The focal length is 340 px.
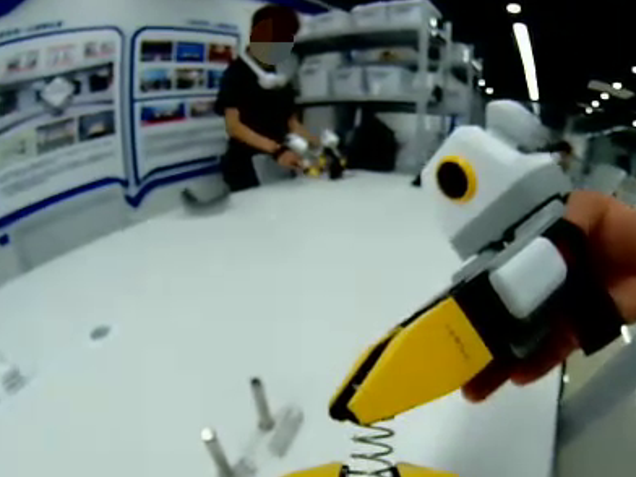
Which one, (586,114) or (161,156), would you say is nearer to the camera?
(161,156)

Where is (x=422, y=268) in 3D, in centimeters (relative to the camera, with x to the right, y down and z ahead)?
(19.6, 5.4, 62.6)

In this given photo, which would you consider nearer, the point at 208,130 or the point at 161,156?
the point at 161,156

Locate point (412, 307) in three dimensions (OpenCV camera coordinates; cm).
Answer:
(14.0, 10.0, 48.9)

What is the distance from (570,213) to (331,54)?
3.439m

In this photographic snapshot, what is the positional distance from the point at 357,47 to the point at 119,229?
8.053 ft

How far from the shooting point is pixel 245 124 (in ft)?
4.804

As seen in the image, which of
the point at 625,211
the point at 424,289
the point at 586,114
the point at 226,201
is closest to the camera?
the point at 625,211

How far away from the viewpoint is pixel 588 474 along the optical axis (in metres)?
0.182

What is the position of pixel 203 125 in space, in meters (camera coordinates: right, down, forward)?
(-0.881, -0.886, 2.459)

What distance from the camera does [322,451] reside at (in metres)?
0.256

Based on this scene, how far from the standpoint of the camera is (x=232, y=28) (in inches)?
93.71

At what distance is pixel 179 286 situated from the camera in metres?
0.585

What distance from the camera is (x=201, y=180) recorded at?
2.571 meters

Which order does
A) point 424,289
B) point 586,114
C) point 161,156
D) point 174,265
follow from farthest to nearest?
1. point 586,114
2. point 161,156
3. point 174,265
4. point 424,289

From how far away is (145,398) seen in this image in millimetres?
320

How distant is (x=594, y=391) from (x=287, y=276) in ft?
1.638

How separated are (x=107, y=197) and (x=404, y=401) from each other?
3.762 ft

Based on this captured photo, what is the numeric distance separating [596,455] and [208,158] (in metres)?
2.757

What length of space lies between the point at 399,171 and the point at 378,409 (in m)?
2.430

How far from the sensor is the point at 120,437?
264 mm

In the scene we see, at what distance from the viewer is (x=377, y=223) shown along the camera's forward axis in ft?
2.995

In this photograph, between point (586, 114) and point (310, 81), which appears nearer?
point (310, 81)
